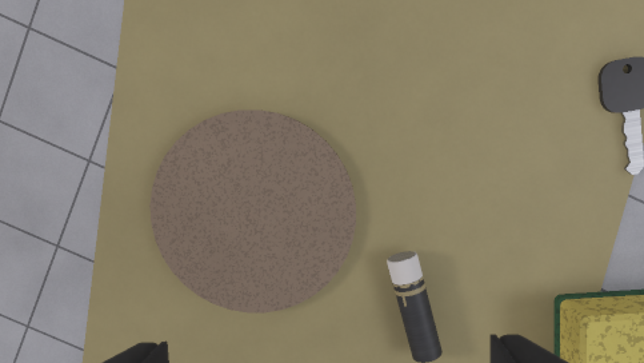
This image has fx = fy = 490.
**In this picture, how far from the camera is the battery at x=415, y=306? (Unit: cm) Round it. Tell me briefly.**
Roughly 22 centimetres.

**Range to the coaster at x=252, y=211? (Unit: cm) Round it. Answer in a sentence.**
It's 23 centimetres away.

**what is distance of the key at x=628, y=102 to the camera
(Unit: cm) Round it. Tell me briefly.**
Approximately 21 centimetres.

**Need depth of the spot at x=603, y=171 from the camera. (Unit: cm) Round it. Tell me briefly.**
Depth: 22 centimetres.

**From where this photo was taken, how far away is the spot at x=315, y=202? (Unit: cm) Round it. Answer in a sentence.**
I'd estimate 23 centimetres.

